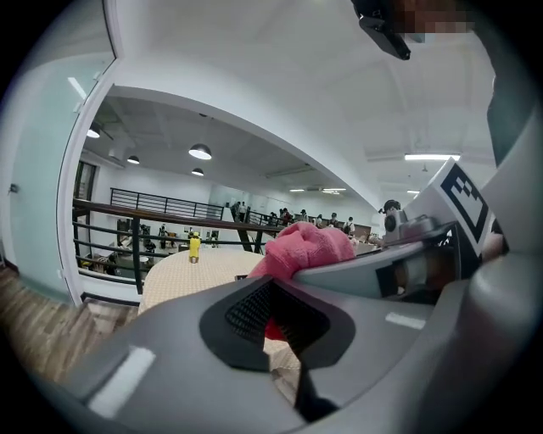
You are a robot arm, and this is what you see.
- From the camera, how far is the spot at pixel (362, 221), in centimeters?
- Maybe 599.4 centimeters.
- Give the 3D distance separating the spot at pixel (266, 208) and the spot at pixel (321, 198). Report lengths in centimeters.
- Straight line: 344.3 centimeters.
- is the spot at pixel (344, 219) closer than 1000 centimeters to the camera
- yes
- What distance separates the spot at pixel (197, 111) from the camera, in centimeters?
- It's about 122.4 centimeters away.
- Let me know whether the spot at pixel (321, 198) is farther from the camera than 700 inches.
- no
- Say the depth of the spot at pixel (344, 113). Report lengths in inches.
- Close to 97.8 inches.
